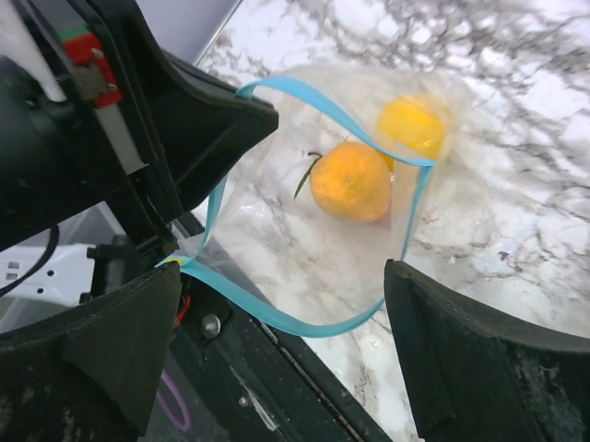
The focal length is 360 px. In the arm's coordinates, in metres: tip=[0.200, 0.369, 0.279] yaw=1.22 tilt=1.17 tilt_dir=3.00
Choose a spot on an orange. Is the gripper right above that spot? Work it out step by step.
Orange: pixel (348, 180)
Going straight down, the gripper lands at: (403, 298)
Gap right in the image ≈ -0.020 m
Gap up in the image ≈ 0.099 m
Image right, in the arm's axes = (cos(yaw), sin(yaw)) = (cos(1.22), sin(1.22)) = (0.344, 0.939)
Image up, in the arm's axes = (-sin(yaw), cos(yaw)) = (-0.939, 0.344)
Move = gap right · image right + gap up · image up = -0.020 · (0.344, 0.939) + 0.099 · (-0.939, 0.344) = (-0.100, 0.015) m
Goal = tip + move = (0.200, 0.369) + (-0.100, 0.015) = (0.100, 0.384) m
Length of the move = √((-0.100)² + 0.015²) = 0.101 m
Lined up (within 0.02 m)? 0.101 ≥ 0.02, so no
